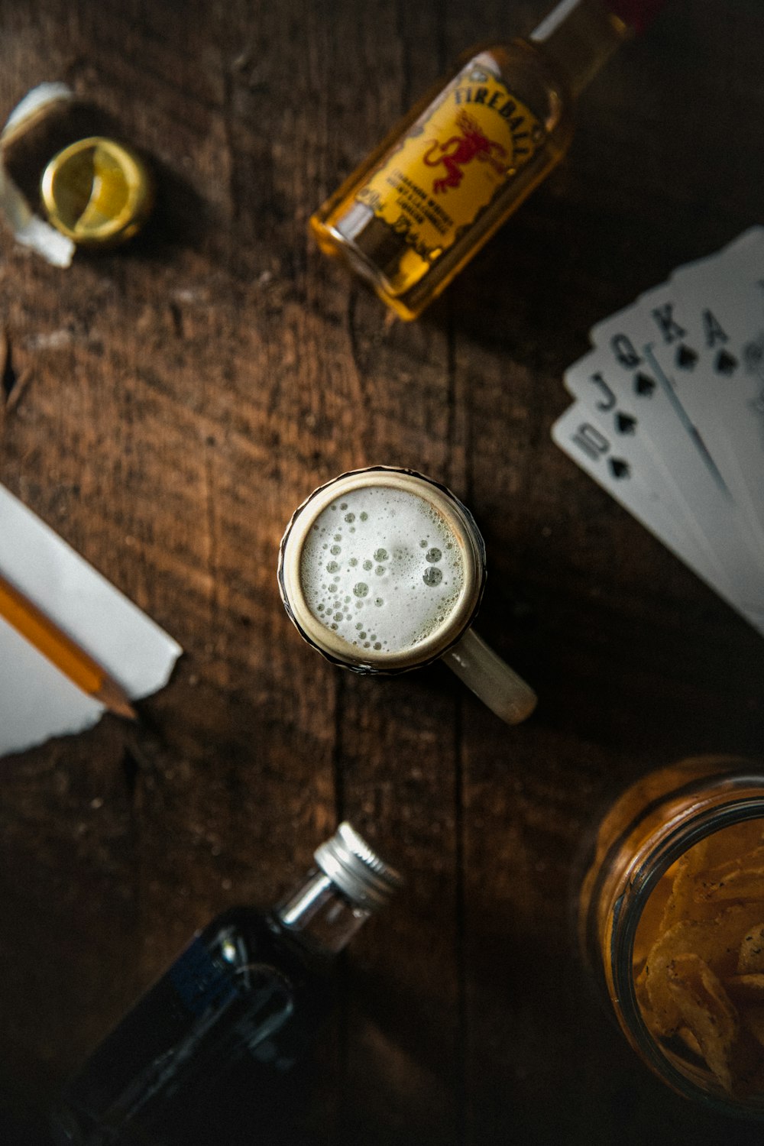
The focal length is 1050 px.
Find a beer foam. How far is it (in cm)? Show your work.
Position in the image: (381, 568)
Endpoints: (343, 494), (419, 642)
Span in the image = √((419 − 343)² + (642 − 494)²) = 166 px
Real span ≈ 3.9 cm
Depth = focal length × real span ÷ span in the image = 1050 × 3.9 ÷ 166 = 24.7 cm
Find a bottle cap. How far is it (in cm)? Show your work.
Position in the image: (96, 192)
Endpoints: (47, 166), (147, 217)
Span in the image = √((147 − 47)² + (217 − 166)²) = 112 px
Real span ≈ 2.9 cm
Depth = focal length × real span ÷ span in the image = 1050 × 2.9 ÷ 112 = 27.2 cm
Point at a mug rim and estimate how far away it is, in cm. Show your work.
Position in the image: (337, 642)
Endpoints: (302, 637), (463, 504)
Span in the image = √((463 − 302)² + (637 − 504)²) = 209 px
Real span ≈ 4.8 cm
Depth = focal length × real span ÷ span in the image = 1050 × 4.8 ÷ 209 = 24.1 cm
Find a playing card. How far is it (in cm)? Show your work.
Position in the image: (642, 449)
Endpoints: (583, 357), (730, 591)
Span in the image = √((730 − 583)² + (591 − 357)²) = 276 px
Real span ≈ 7.3 cm
Depth = focal length × real span ÷ span in the image = 1050 × 7.3 ÷ 276 = 27.8 cm
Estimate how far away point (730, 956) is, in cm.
23.1
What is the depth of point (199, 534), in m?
0.283
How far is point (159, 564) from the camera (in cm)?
28.3
